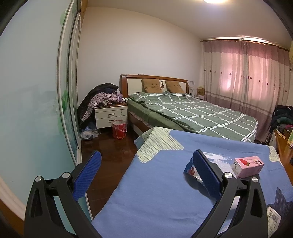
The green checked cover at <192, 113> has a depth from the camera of 1.39 metres.
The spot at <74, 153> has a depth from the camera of 1.02 metres.
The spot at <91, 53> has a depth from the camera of 1.65 metres.
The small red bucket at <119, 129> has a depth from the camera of 1.78 metres.
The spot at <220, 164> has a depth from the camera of 0.26 metres.
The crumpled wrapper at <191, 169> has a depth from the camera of 0.23 metres.
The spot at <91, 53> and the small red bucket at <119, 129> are 1.52 metres apart.
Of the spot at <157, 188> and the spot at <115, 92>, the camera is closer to the spot at <157, 188>.
